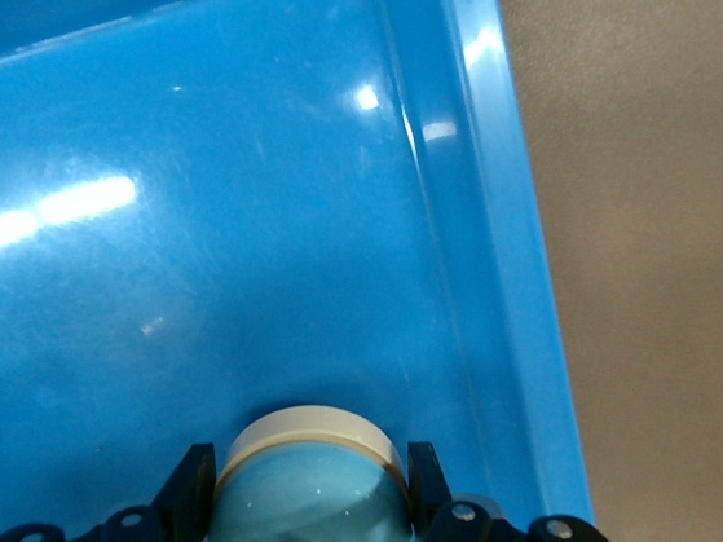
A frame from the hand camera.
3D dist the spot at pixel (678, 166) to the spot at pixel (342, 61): 11 cm
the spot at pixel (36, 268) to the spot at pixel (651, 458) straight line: 23 cm
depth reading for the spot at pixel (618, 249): 17 cm
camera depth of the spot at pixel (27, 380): 17 cm
